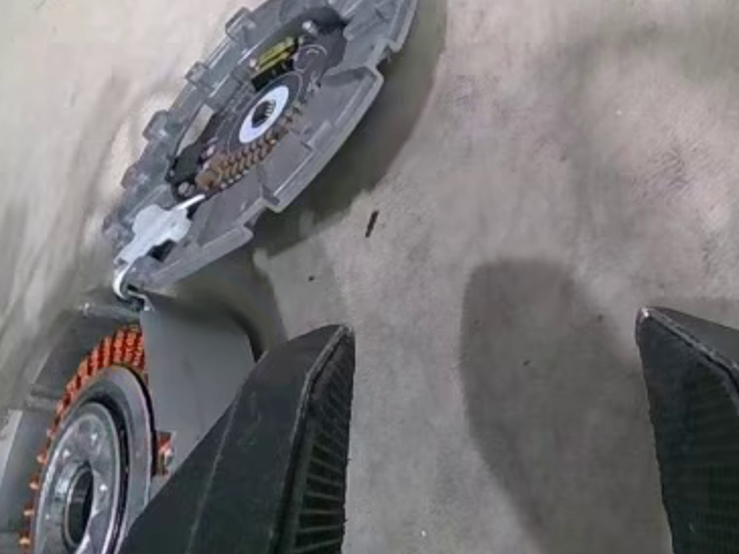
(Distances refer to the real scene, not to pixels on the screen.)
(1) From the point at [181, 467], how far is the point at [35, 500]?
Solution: 5.8 inches
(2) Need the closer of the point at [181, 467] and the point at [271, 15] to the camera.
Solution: The point at [181, 467]
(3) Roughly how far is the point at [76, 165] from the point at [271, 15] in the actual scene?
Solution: 5.2 inches
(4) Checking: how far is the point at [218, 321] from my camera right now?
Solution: 6.8 inches
